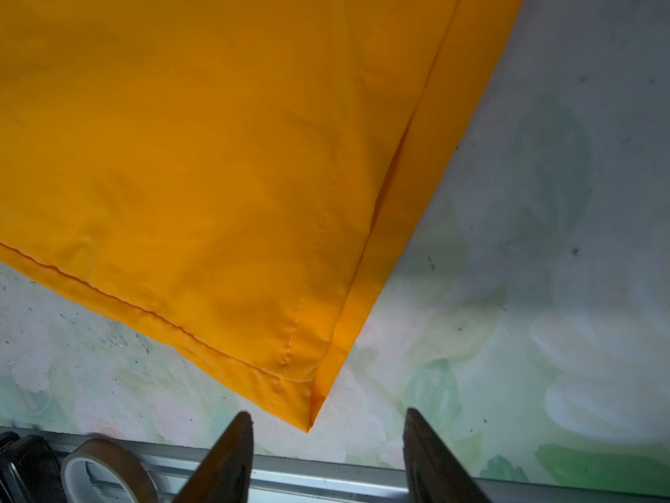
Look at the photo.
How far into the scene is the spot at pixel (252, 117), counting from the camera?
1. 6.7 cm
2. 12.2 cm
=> 2. 12.2 cm
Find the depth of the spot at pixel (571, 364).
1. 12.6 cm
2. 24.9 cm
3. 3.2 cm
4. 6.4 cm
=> 1. 12.6 cm
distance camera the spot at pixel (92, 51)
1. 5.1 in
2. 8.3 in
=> 1. 5.1 in
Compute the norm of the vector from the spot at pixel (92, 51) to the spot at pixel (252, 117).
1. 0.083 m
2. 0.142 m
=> 1. 0.083 m
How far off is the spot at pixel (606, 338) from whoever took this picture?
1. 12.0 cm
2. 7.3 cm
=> 1. 12.0 cm
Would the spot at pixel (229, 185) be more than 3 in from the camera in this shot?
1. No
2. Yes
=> 2. Yes
